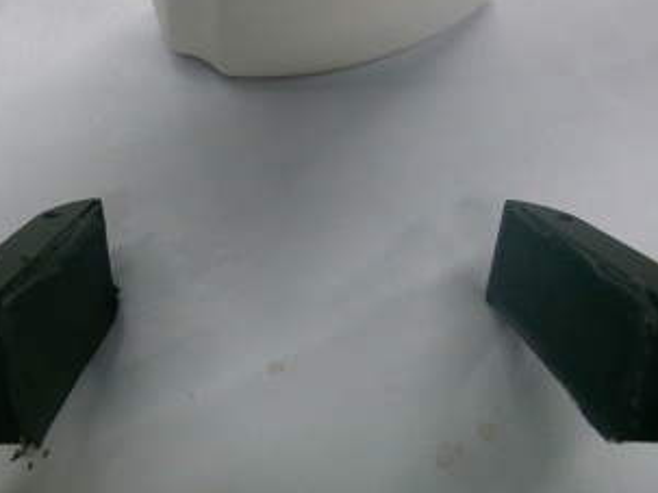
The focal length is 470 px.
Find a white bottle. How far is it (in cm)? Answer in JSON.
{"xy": [270, 22], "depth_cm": 11.0}
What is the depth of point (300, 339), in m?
0.099
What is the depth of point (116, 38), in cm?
13.1
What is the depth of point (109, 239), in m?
0.106
